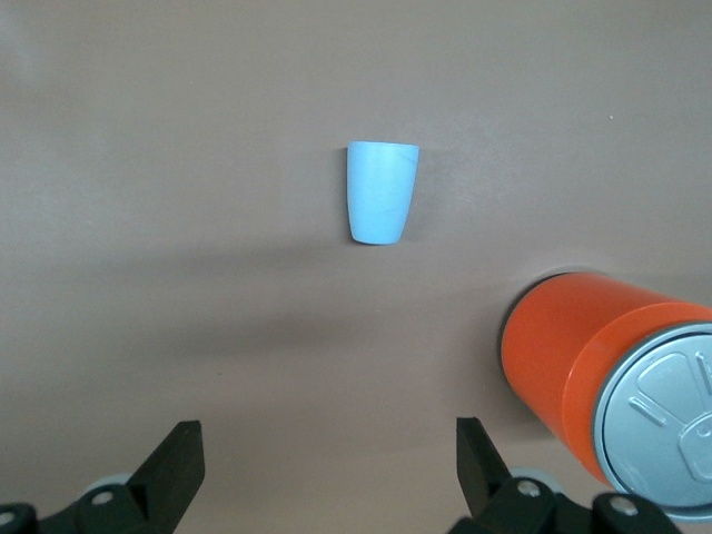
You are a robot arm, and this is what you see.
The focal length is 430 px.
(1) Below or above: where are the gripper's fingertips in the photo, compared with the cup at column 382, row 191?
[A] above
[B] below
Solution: B
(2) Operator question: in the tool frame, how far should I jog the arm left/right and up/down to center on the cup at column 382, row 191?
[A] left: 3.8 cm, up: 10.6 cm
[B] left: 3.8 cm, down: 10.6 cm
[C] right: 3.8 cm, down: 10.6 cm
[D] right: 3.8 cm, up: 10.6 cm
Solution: D
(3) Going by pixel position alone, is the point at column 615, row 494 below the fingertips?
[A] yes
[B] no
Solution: A
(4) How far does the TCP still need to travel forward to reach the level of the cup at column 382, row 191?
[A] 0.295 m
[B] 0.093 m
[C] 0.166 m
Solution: A
